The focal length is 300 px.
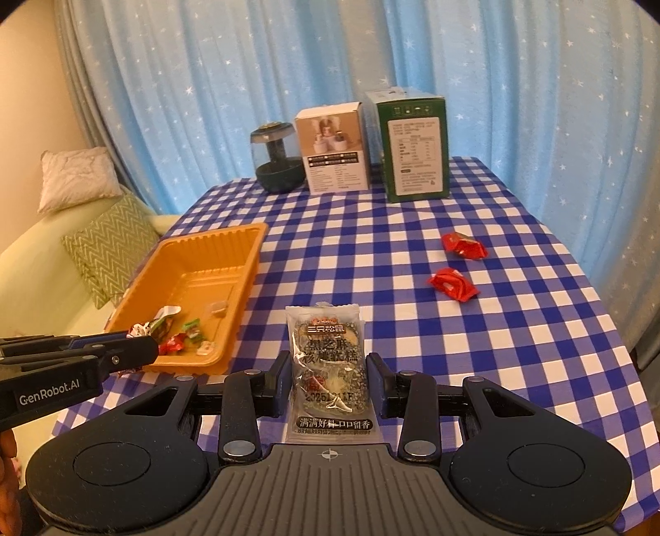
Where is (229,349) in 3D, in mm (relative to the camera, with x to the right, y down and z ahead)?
(-122, 79, 362)

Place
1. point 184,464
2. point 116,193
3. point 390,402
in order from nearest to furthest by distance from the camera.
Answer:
point 184,464 → point 390,402 → point 116,193

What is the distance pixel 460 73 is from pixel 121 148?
1485 millimetres

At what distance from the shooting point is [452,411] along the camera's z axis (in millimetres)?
85

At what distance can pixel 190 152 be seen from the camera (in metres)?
1.140

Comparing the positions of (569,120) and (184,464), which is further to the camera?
(569,120)

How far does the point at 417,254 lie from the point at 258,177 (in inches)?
18.07

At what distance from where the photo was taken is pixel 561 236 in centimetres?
78.0

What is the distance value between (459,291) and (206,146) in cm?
108.1

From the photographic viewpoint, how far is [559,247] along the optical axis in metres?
0.407

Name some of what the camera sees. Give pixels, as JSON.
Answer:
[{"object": "upright clear packet", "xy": [326, 363]}]

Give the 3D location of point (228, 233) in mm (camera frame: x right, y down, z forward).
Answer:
(-168, -87, 493)

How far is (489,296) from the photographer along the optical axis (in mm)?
368

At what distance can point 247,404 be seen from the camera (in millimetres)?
77

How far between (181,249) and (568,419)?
0.617 metres

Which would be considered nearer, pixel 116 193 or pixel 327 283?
pixel 327 283

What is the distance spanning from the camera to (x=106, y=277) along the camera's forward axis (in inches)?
41.85

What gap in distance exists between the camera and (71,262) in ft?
3.359
